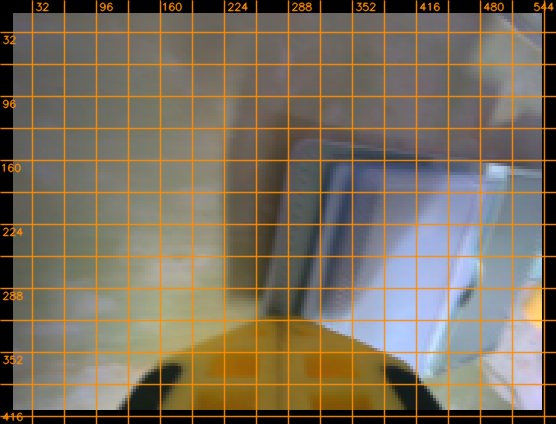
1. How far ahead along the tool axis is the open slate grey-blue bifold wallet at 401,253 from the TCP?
Roughly 1.2 cm
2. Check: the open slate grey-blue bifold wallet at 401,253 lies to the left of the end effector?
Nope
